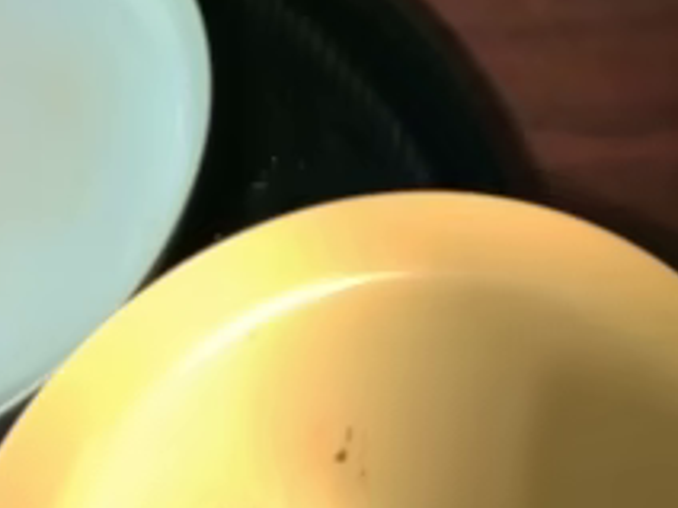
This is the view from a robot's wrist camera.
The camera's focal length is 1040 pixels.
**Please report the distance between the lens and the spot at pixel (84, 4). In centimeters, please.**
31.6 centimeters

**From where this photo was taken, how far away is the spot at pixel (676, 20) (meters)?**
0.294 meters

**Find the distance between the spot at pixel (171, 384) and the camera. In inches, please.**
9.7 inches

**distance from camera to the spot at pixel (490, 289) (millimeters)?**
235 millimeters

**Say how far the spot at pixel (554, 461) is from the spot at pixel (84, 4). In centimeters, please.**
19.0 centimeters

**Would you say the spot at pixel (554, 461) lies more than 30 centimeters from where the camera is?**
No

